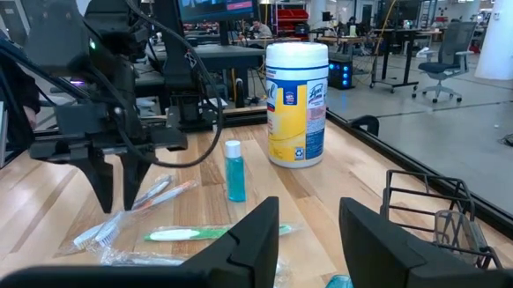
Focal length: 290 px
- To separate the small blue bottle at (234, 158) from the gripper, is it good advice to move the small blue bottle at (234, 158) toward the camera image's left?
Options: yes | no
- yes
- From the camera's perspective, should a hand pushing the small blue bottle at (234, 158) sideways away from the gripper start on its left or right side?
Options: right | left
- right
